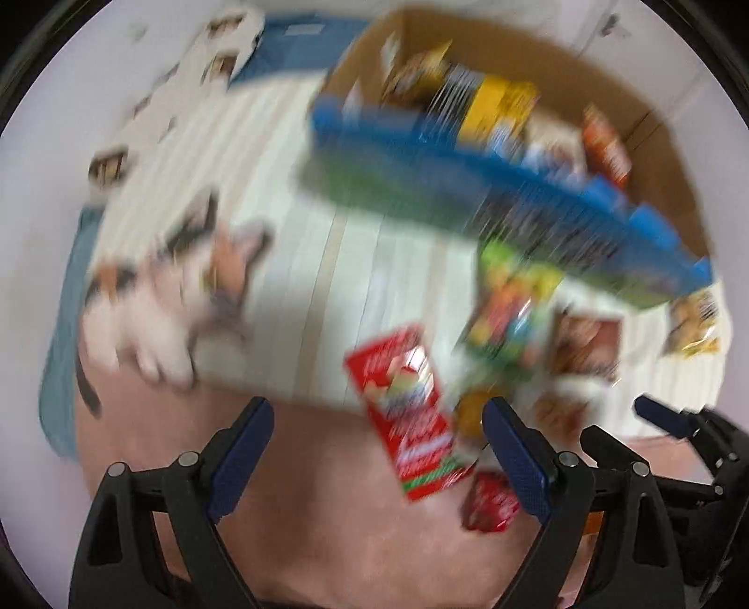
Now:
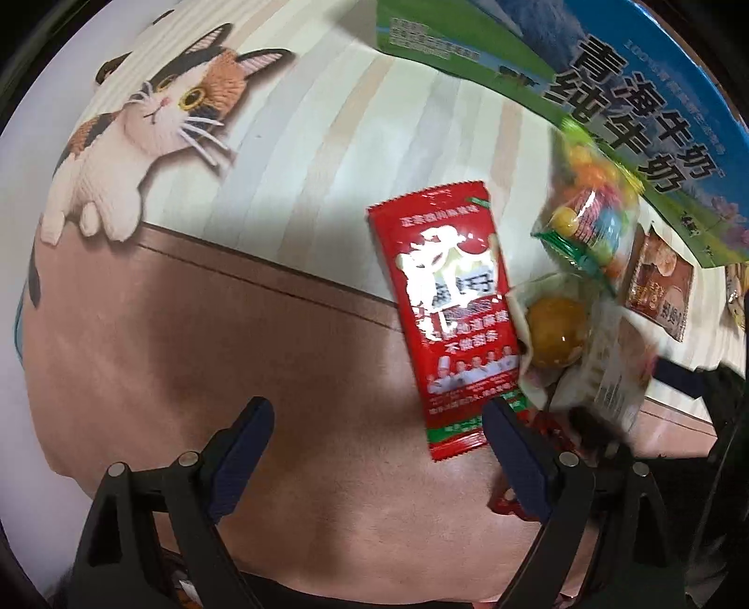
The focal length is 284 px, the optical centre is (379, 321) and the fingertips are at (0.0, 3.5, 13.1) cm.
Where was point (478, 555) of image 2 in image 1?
[458, 565]
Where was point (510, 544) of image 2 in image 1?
[483, 555]
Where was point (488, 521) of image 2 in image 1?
[459, 539]
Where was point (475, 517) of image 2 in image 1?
[449, 537]
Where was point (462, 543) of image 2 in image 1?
[443, 556]
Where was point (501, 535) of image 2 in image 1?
[473, 549]
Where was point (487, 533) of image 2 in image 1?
[461, 548]
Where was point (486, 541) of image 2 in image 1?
[462, 553]
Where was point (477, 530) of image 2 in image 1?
[453, 546]
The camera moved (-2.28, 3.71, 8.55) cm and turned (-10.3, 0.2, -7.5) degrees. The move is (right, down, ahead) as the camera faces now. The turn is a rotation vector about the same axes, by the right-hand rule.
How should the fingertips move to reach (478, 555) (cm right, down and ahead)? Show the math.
Match in image 1: (458, 565)
Lens distortion: too large to triangulate
Depth by eye ≈ 13.7 cm
Right of the camera ≈ 6.8 cm
Down from the camera ≈ 16.1 cm
Offset = (right, down, depth) - fingertips = (6.8, 16.1, 13.7) - (0.0, 3.5, 13.1) = (6.8, 12.6, 0.6) cm
Between the fingers? no
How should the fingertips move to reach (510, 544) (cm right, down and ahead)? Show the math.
Match in image 1: (483, 555)
Lens distortion: too large to triangulate
Depth by eye ≈ 13.9 cm
Right of the camera ≈ 9.3 cm
Down from the camera ≈ 15.9 cm
Offset = (right, down, depth) - fingertips = (9.3, 15.9, 13.9) - (0.0, 3.5, 13.1) = (9.3, 12.4, 0.8) cm
Between the fingers? no
